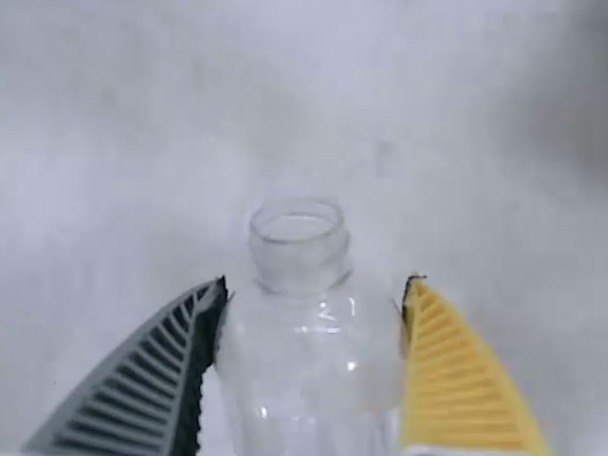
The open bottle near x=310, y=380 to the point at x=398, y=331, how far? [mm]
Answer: 22 millimeters.
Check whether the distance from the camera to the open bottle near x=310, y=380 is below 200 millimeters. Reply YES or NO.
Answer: YES.
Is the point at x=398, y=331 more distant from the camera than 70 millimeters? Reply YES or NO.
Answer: YES.
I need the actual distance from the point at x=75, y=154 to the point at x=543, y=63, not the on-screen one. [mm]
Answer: 140 millimeters.
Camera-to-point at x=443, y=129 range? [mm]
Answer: 156 millimeters.
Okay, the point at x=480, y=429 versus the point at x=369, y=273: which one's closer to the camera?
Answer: The point at x=480, y=429.
